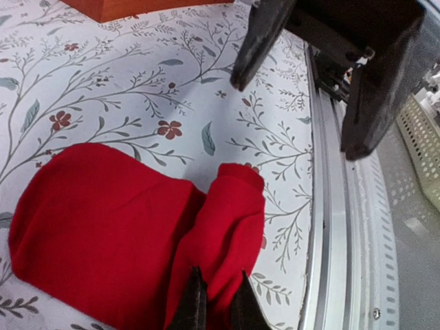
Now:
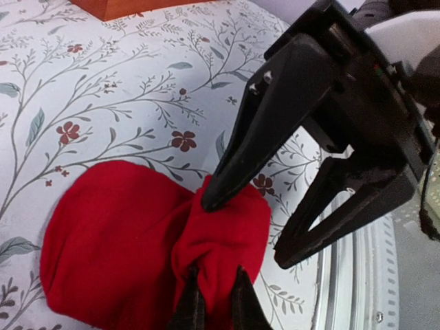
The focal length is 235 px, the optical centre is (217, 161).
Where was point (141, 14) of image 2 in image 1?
[137, 16]
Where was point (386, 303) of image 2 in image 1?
[384, 300]
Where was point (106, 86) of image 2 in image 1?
[98, 80]
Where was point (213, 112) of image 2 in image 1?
[201, 104]
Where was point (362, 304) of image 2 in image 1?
[358, 300]
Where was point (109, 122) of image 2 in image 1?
[99, 111]
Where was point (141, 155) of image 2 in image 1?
[127, 141]
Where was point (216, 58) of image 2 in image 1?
[207, 55]
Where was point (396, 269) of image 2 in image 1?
[395, 265]
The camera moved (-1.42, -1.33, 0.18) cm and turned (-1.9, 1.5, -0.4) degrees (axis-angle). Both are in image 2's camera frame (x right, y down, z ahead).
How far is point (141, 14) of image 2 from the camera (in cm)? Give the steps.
Match in image 1: (137, 16)
Lens distortion: too large to triangulate
Estimated depth: about 22.1 cm
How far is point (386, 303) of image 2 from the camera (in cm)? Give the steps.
Match in image 1: (384, 300)
Lens distortion: too large to triangulate
Estimated depth: about 14.9 cm
